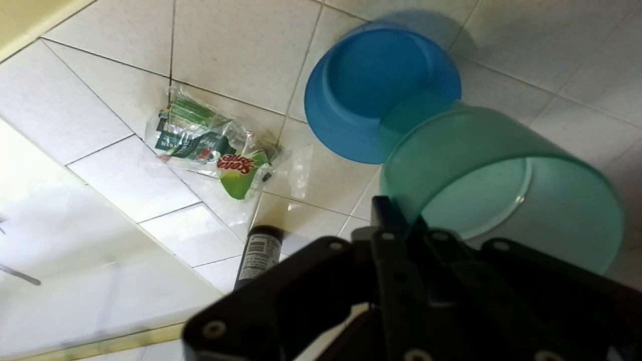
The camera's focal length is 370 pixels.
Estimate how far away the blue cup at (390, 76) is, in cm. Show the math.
Physical size ≈ 12.0 cm
Edges: (317, 137), (432, 42)
Size in pixels = √((432 − 317)² + (137 − 42)²) = 149 px
Depth = focal length × physical size / size in pixels = 370 × 12.0 / 149 = 29.8 cm
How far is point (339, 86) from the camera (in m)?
0.32
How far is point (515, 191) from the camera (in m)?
0.21
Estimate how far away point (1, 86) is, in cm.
34.5
